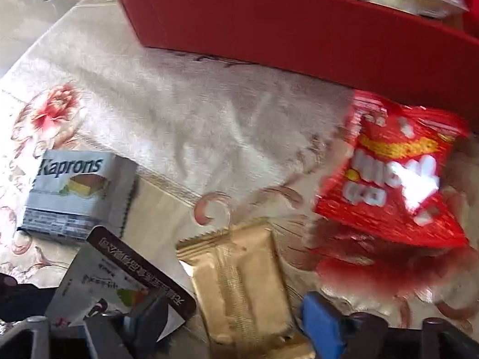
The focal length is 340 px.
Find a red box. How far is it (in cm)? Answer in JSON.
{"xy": [414, 60], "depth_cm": 16.0}
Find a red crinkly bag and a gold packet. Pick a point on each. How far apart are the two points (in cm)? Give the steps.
Red crinkly bag: at (384, 192), depth ≈ 15.9 cm
Gold packet: at (255, 339), depth ≈ 13.9 cm
Offset across the image ≈ 9.3 cm
Depth offset = 15.9 - 13.9 = 2.0 cm
Straight-line distance = √(offset across the image² + depth offset²) = √(9.3² + 2.0²) = 9.5 cm
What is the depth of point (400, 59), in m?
0.164
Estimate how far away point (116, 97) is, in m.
0.237
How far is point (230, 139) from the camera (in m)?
0.205
